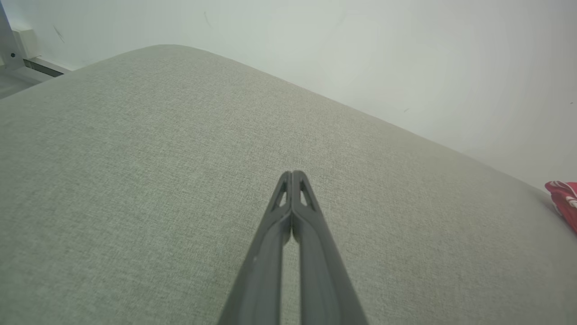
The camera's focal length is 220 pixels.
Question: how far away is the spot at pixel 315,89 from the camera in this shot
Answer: 619 mm.

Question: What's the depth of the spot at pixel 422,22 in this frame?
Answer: The depth is 486 mm.

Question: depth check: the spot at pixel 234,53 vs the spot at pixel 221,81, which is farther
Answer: The spot at pixel 234,53 is farther.

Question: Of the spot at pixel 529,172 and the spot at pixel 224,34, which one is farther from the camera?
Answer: It's the spot at pixel 529,172.

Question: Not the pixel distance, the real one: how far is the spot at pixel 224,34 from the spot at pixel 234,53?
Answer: I'd say 50 mm.

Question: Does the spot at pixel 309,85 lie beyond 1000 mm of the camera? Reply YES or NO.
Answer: NO

